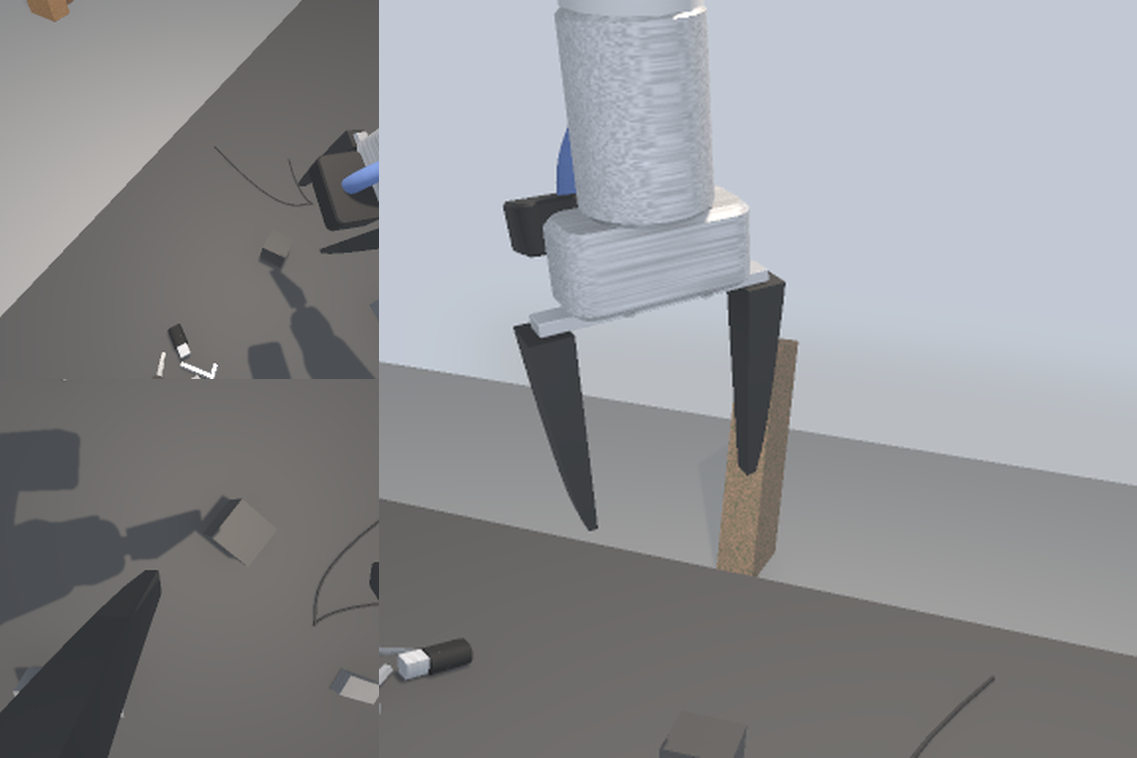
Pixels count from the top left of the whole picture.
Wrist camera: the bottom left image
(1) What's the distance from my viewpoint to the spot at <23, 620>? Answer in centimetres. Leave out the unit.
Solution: 28.3
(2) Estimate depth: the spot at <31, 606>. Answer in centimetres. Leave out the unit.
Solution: 28.2
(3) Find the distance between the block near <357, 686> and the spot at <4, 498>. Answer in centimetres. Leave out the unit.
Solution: 38.9
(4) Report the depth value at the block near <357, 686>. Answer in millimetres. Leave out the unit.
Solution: 323
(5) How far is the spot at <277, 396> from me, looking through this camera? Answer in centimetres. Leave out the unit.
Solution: 27.3
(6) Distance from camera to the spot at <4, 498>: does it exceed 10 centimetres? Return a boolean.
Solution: True
